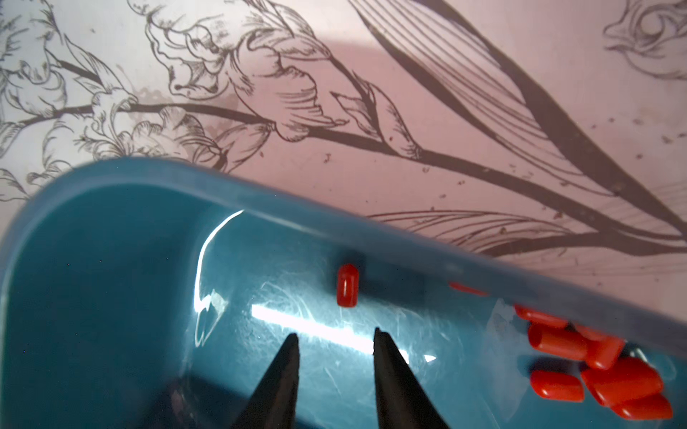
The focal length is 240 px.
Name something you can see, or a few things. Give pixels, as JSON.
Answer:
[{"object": "box wall", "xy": [74, 223]}]

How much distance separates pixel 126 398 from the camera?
0.107 metres

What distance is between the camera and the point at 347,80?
0.106 metres

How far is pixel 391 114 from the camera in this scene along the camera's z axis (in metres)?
0.105

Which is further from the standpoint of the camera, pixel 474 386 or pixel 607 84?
pixel 474 386

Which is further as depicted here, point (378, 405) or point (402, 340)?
point (402, 340)

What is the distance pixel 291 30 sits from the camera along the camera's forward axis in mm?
106

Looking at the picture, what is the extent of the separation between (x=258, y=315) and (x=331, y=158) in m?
0.083

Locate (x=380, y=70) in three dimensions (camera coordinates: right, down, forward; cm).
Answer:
(1.9, -5.6, 10.3)

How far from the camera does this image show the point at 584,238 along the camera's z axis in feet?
0.334

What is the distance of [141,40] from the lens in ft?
0.380

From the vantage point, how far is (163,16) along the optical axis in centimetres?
11.3

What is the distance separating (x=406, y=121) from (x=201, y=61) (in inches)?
3.88

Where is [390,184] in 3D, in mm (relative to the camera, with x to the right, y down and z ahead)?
(24, -11, 109)

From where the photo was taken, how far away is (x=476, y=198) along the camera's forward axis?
10.5cm

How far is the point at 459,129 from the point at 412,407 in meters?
0.095

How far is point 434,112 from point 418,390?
0.311ft
